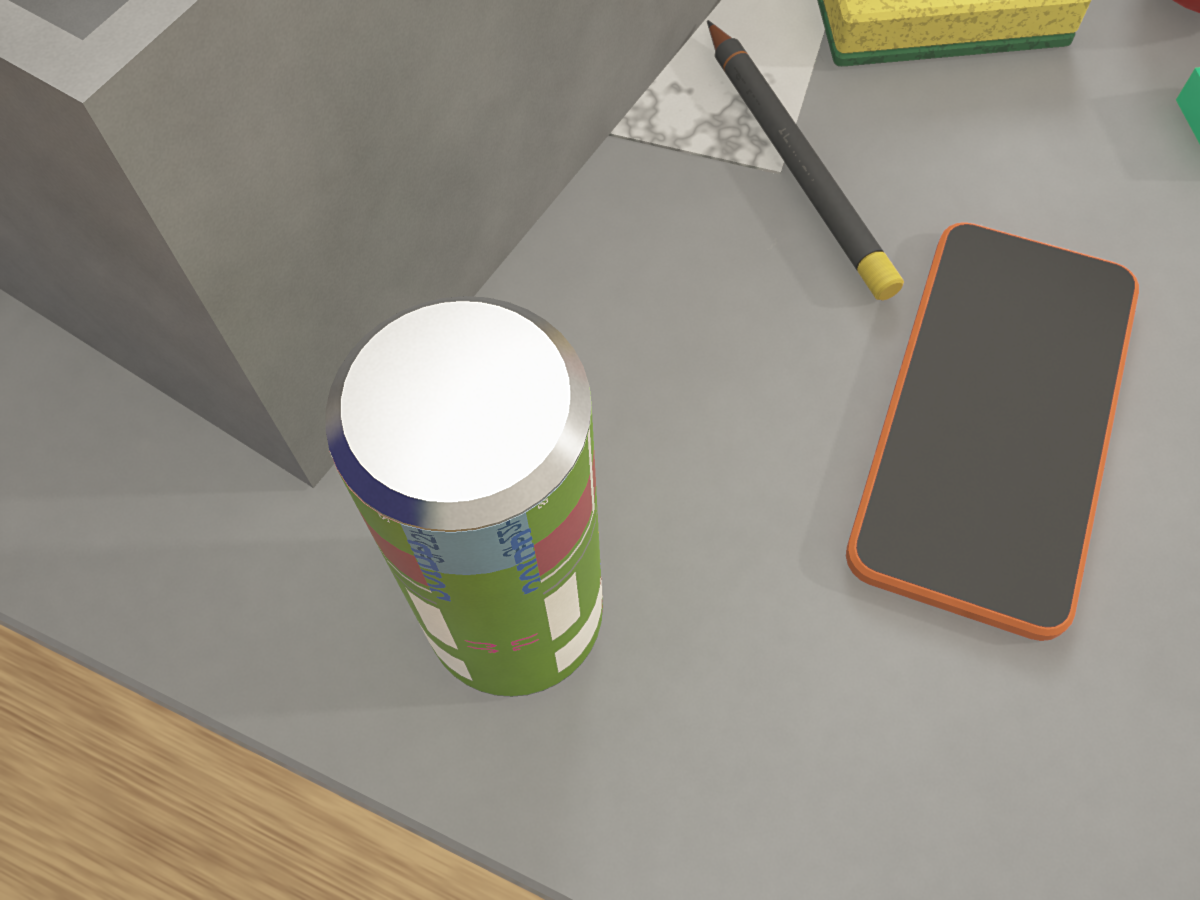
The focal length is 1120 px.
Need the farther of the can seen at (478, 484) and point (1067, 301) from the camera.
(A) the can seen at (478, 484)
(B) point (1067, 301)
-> (B) point (1067, 301)
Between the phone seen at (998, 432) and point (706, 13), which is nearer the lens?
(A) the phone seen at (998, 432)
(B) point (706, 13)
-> (A) the phone seen at (998, 432)
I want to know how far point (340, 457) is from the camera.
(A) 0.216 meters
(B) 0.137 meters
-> (A) 0.216 meters
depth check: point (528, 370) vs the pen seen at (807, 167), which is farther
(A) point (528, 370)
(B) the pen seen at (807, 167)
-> (B) the pen seen at (807, 167)
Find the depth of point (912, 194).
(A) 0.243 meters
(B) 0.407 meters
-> (B) 0.407 meters
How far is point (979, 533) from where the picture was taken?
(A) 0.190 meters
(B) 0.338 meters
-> (B) 0.338 meters
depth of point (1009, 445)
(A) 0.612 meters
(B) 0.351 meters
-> (B) 0.351 meters
